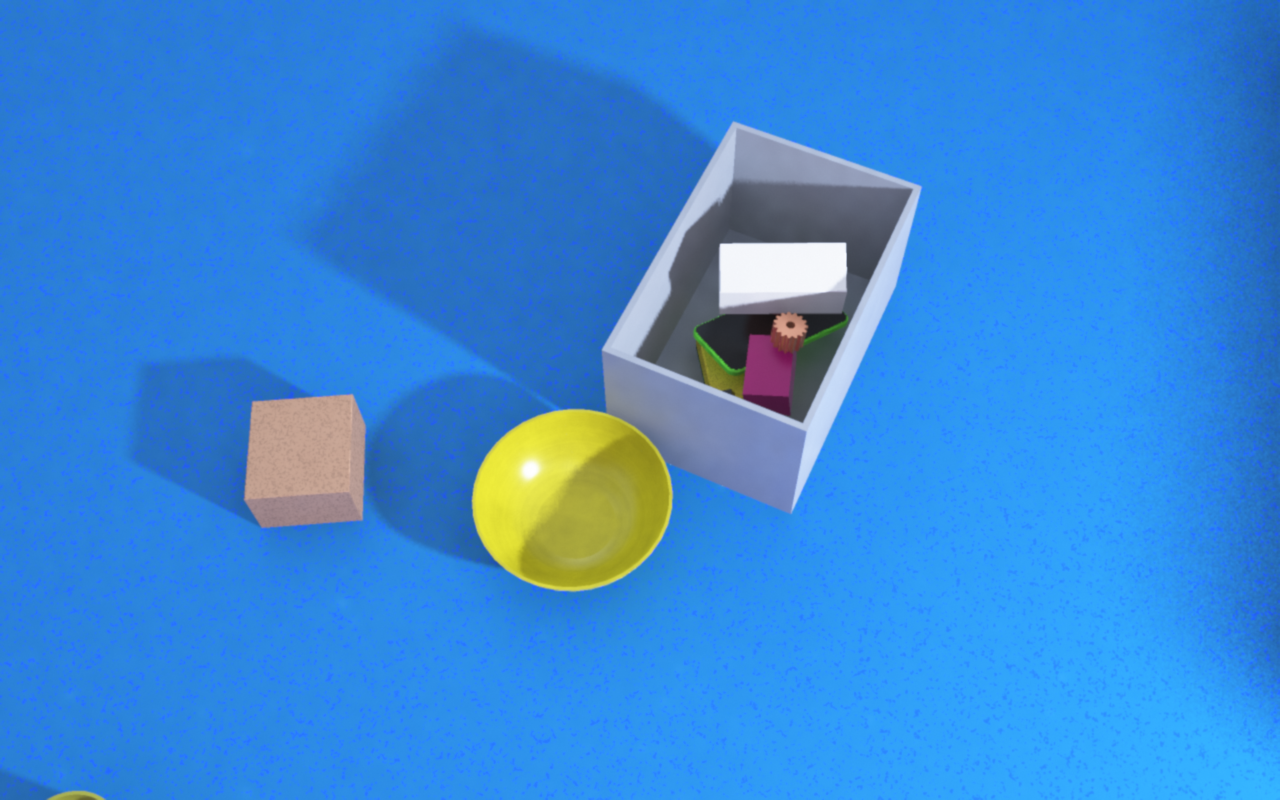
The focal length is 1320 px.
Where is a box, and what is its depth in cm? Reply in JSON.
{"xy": [782, 278], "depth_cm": 125.4}
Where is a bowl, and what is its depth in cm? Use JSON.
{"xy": [572, 500], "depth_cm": 131.0}
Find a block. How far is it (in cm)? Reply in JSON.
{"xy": [769, 375], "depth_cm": 126.4}
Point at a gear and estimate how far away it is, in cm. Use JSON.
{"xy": [788, 332], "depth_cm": 125.4}
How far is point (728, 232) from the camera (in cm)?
147.3
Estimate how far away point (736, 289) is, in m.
1.25
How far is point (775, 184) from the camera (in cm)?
137.6
